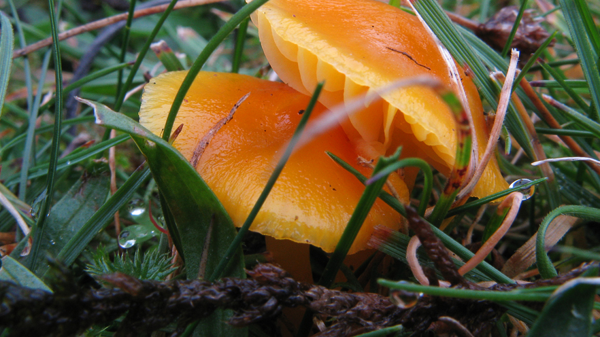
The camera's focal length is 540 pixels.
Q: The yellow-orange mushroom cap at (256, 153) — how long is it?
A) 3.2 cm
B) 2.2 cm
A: A
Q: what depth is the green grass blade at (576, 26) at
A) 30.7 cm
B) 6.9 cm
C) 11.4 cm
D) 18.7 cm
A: B
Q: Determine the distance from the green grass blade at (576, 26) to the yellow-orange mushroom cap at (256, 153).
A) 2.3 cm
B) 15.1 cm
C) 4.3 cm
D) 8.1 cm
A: C
